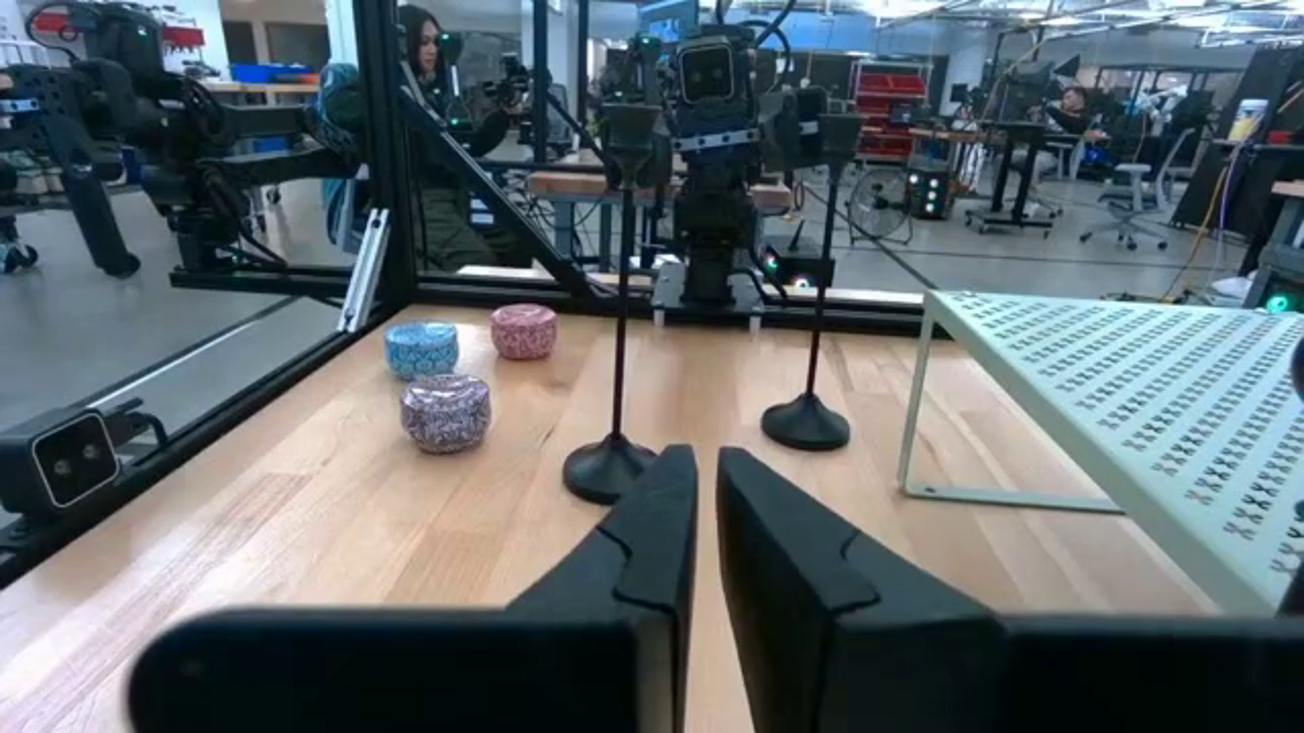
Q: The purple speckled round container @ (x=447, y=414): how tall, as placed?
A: 4.1 centimetres
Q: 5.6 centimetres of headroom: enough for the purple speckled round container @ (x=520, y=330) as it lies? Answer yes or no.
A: yes
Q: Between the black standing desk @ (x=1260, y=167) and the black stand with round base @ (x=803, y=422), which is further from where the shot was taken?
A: the black standing desk
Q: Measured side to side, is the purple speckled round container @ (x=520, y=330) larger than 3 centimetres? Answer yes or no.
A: yes
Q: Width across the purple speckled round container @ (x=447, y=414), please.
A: 5.8 centimetres
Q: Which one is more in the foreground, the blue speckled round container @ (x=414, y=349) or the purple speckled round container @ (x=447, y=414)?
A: the purple speckled round container
